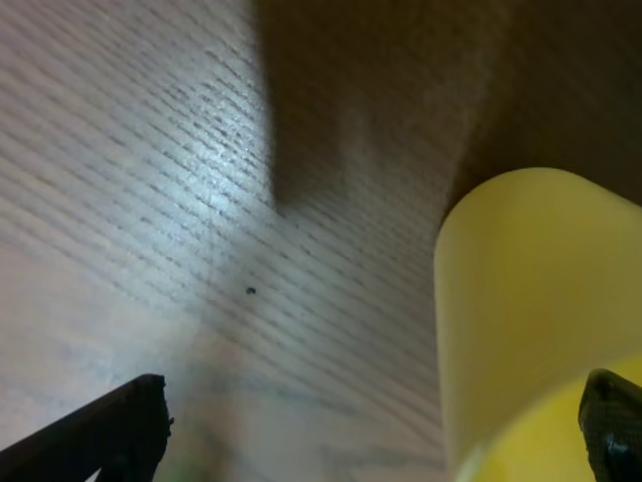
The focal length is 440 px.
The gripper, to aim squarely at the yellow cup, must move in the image up.
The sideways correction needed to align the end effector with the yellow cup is 4cm right.
